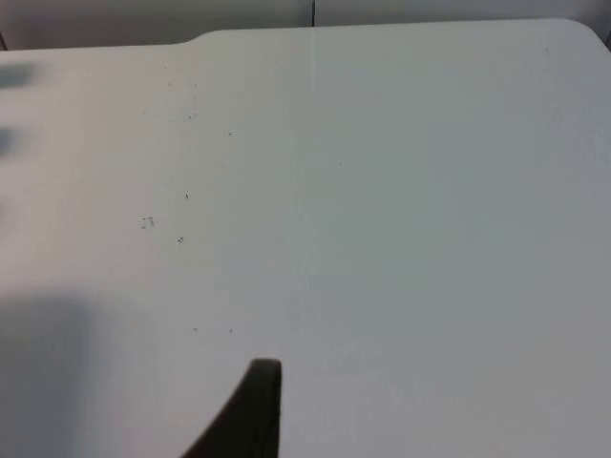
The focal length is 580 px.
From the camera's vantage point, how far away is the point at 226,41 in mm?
721

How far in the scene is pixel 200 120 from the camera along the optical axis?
61.7 centimetres

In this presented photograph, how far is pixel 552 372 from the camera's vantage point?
0.421 meters

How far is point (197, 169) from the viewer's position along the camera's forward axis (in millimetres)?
567

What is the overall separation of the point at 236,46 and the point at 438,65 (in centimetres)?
24.3

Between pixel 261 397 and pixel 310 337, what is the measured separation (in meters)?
0.347

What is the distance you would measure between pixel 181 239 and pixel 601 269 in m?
0.354

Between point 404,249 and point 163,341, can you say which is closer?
point 163,341

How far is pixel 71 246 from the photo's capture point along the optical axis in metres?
0.503

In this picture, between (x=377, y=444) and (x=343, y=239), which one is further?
(x=343, y=239)

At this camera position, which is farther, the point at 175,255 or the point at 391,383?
the point at 175,255

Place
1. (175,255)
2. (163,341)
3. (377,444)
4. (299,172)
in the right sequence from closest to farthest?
(377,444) < (163,341) < (175,255) < (299,172)

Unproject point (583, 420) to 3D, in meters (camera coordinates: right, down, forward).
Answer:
(0.189, 0.118, 0.397)

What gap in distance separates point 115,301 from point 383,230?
0.764 feet

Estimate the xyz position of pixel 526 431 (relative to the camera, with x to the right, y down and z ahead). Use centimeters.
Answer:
(14.8, 12.5, 39.3)

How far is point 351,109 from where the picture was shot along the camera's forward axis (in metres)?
0.631

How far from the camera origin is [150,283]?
0.475 m

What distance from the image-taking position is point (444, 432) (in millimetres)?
392

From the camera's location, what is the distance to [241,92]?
0.651 meters

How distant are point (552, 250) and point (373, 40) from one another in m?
0.363

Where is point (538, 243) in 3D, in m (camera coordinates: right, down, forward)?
(0.201, -0.002, 0.503)

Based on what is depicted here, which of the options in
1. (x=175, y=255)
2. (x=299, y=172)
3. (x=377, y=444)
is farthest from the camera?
(x=299, y=172)

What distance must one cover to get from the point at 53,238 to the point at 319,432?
0.288 metres
